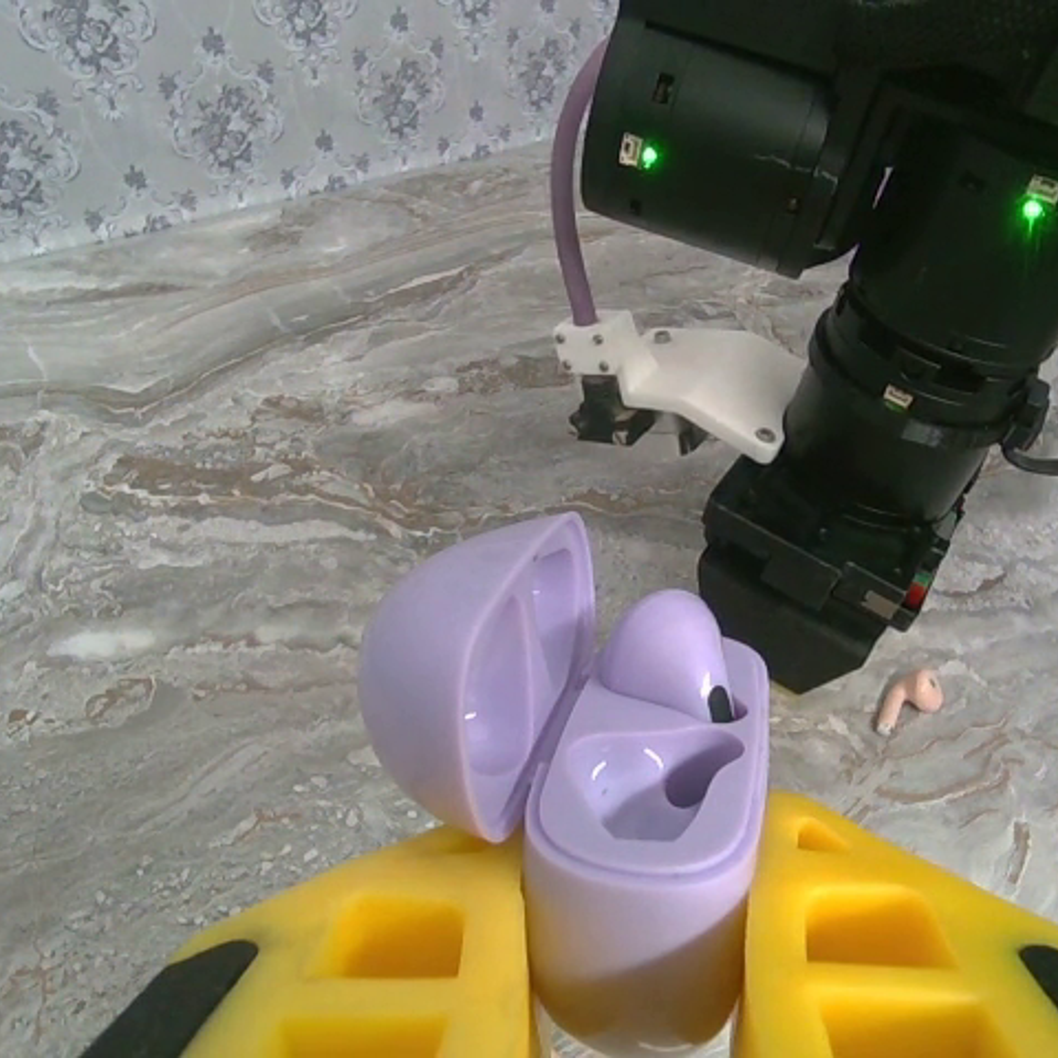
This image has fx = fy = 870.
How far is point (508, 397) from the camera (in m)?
0.421
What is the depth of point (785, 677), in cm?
29.1
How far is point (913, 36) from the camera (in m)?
0.171
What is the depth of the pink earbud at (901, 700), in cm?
33.0
